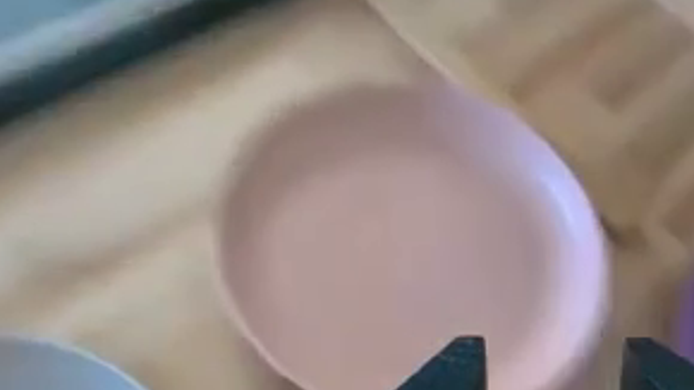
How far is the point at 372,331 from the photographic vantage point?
0.379 meters

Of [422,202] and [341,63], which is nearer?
[422,202]

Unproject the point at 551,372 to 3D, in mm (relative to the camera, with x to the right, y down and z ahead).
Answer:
(99, 86, 361)

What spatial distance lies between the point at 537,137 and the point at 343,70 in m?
0.124

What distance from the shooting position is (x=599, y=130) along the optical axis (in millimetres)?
474

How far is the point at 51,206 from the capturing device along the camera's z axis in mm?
398

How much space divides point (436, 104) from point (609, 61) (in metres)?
0.149

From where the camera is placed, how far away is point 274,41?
47.6cm

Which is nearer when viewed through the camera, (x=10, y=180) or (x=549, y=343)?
(x=549, y=343)

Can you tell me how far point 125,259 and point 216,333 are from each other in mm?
57

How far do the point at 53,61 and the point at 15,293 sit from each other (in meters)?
0.126

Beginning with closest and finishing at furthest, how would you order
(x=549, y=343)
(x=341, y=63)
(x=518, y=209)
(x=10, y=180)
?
(x=549, y=343)
(x=10, y=180)
(x=518, y=209)
(x=341, y=63)

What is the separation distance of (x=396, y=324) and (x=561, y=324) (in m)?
0.084

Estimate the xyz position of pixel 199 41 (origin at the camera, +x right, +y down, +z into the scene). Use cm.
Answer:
(-8.0, -8.6, 46.9)

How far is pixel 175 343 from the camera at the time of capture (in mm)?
367

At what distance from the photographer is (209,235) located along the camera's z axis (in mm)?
399

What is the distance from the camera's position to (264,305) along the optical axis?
0.382 metres

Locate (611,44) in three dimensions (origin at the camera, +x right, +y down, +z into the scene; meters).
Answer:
(0.183, -0.105, 0.520)

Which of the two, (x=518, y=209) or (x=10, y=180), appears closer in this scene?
(x=10, y=180)

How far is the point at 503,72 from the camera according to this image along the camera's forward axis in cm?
48.8

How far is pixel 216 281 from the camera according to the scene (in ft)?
1.259

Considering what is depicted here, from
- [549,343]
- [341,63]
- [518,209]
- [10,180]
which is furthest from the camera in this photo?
[341,63]
